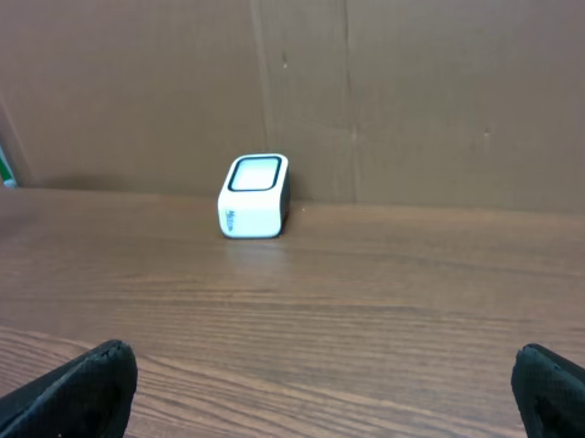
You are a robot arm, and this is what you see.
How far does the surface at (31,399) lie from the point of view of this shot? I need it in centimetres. 6.9
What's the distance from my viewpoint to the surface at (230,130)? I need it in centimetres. 69.5
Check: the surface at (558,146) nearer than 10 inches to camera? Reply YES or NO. NO
